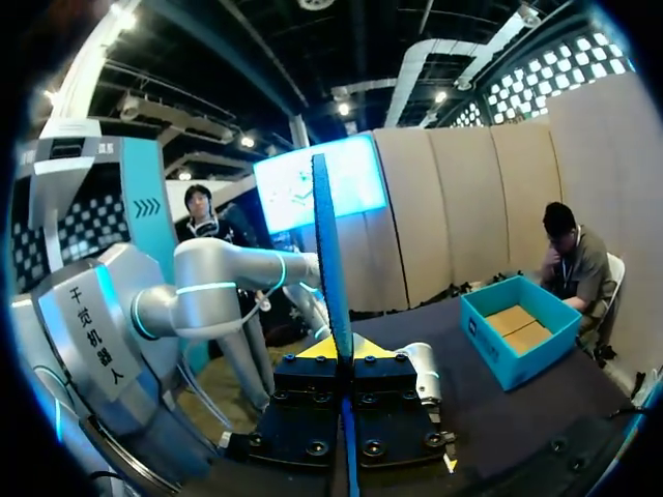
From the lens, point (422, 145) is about 1.88 metres away.
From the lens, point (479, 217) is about 2.06 metres away.
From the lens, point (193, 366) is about 1.78 metres away.
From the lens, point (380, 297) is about 2.17 metres away.
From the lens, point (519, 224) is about 1.94 metres away.
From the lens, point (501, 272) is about 2.18 metres away.
